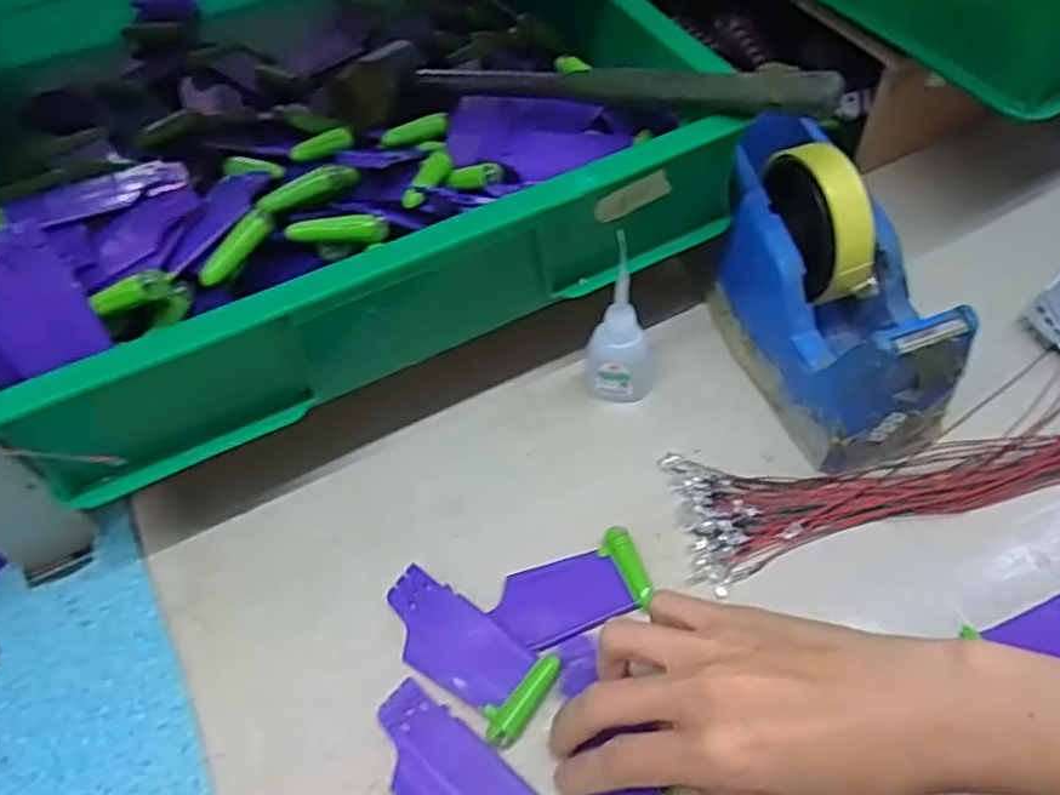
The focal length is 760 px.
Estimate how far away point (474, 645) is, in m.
0.345
